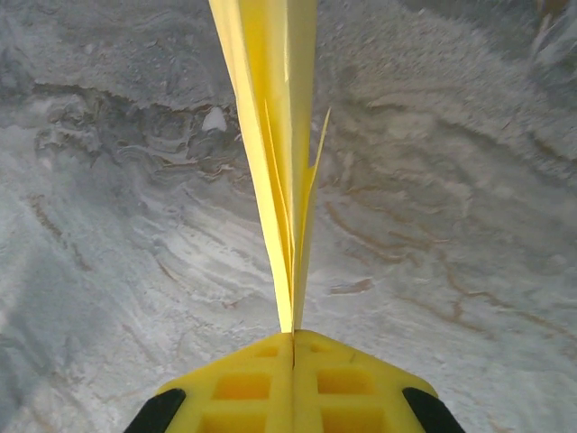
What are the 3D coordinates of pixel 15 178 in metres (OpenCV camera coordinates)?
(-0.282, -0.040, 0.358)

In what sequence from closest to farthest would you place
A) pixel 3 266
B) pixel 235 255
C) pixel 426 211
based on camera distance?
1. pixel 426 211
2. pixel 235 255
3. pixel 3 266

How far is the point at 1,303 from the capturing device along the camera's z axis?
34.3 cm

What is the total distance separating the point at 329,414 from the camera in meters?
0.058

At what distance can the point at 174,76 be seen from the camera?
27.2 centimetres

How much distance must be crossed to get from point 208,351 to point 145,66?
0.230 meters

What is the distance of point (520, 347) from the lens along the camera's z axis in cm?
15.5

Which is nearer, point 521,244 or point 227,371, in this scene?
point 227,371

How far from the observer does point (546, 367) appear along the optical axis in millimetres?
151

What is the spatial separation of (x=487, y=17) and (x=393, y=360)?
0.181m

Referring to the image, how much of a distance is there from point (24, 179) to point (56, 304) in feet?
0.450

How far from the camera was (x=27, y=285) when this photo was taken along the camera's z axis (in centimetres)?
32.7

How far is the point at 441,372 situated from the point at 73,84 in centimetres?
38.1

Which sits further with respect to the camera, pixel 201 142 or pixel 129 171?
pixel 129 171

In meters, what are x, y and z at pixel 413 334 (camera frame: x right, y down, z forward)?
(0.062, 0.059, 0.176)

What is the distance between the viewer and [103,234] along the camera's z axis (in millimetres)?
288

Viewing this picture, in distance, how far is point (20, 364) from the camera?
0.318 meters

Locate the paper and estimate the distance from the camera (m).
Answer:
[270, 135], 0.099 m
